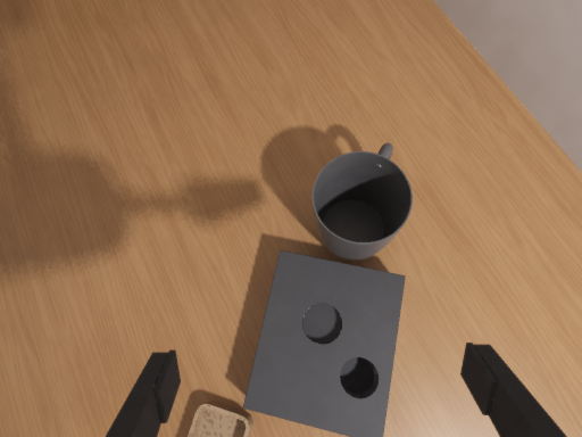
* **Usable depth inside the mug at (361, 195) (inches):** 3.5
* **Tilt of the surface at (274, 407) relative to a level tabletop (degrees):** 0
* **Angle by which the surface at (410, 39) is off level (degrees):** 0
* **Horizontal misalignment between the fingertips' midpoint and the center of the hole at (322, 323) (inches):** 0.8
